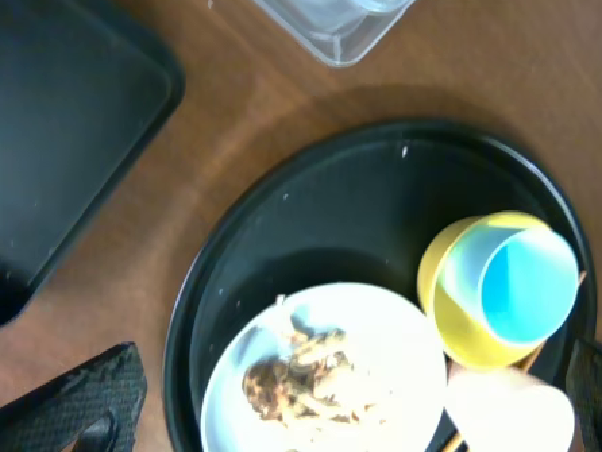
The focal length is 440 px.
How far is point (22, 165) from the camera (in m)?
0.26
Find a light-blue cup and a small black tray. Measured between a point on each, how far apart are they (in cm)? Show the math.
Light-blue cup: pixel (510, 267), depth ≈ 33.5 cm
Small black tray: pixel (339, 220), depth ≈ 32.5 cm
Difference in the image plane ≈ 13.6 cm
Depth difference = 33.5 - 32.5 = 1.0 cm
Distance = √(difference in the image plane² + depth difference²) = √(13.6² + 1.0²) = 13.6 cm
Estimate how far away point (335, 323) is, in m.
0.33
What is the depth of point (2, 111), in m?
0.25
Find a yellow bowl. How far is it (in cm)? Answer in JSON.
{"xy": [474, 348], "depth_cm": 32.6}
